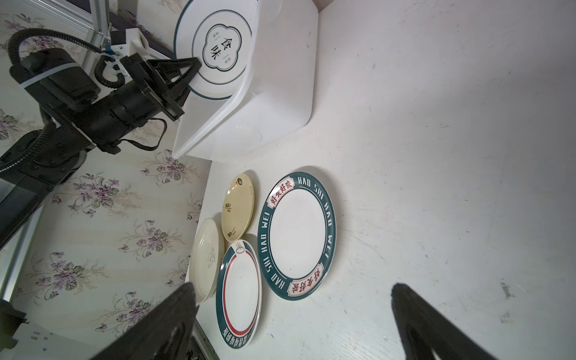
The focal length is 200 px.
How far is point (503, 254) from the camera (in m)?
0.158
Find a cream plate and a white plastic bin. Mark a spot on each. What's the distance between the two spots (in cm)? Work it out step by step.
Cream plate: pixel (238, 199), depth ≈ 51.1 cm
White plastic bin: pixel (279, 88), depth ≈ 29.9 cm
Gap in the image plane ≈ 20.7 cm
Depth gap = 51.1 − 29.9 = 21.2 cm
Distance = √(gap in the image plane² + depth gap²) = √(20.7² + 21.2²) = 29.6 cm
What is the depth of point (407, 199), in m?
0.219
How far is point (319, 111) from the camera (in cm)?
35.7
